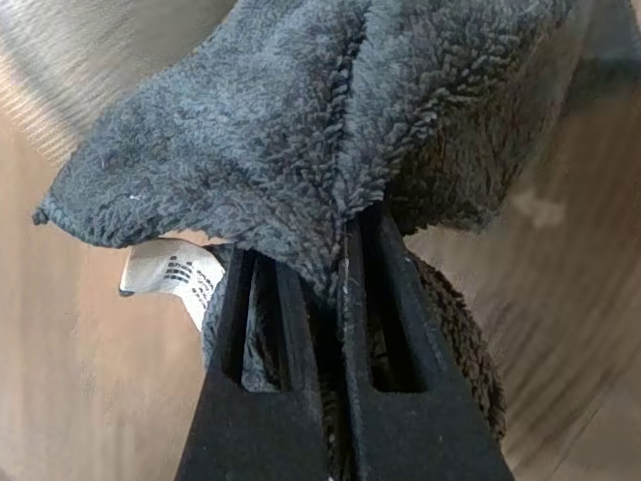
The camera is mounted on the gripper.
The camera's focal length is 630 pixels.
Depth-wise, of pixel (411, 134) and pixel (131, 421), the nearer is pixel (411, 134).
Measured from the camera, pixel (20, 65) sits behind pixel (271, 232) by 12 cm.
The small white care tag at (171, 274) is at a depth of 13 cm.
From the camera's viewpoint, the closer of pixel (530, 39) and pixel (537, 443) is pixel (530, 39).
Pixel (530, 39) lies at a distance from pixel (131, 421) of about 49 cm.
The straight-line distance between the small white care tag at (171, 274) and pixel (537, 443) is 20 cm.
